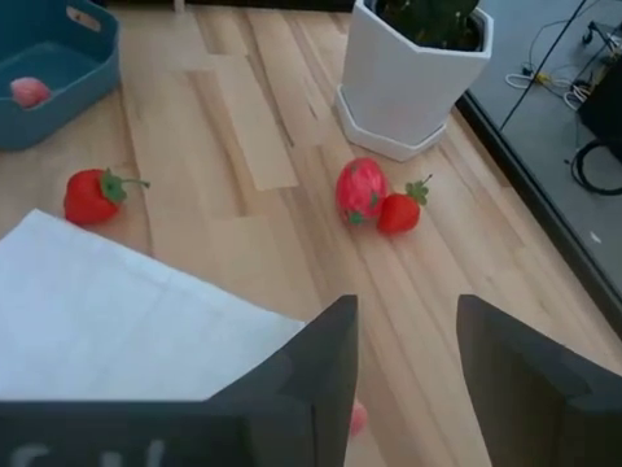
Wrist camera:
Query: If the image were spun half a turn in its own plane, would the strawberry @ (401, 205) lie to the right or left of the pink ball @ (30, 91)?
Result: left
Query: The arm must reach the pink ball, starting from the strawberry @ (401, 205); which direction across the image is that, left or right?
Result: left
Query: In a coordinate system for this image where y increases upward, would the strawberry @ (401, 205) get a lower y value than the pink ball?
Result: yes
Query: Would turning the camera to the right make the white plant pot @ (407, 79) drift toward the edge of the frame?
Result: no
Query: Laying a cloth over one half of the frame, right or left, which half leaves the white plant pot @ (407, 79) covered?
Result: right
